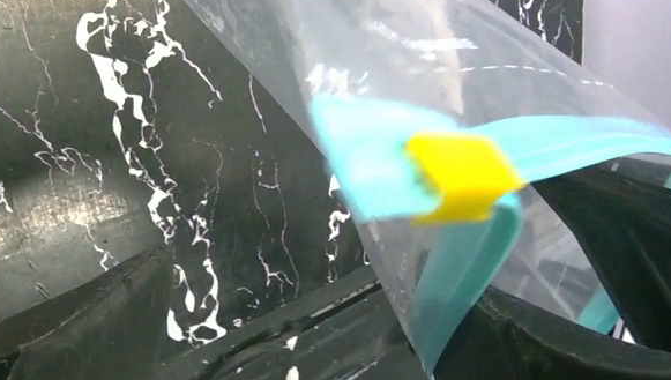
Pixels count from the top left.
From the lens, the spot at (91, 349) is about 0.092 metres away.
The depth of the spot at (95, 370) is 0.094 metres.
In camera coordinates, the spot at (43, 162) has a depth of 0.251 metres.
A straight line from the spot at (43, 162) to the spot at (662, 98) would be 0.645 metres long.
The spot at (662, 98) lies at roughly 0.605 metres from the camera.
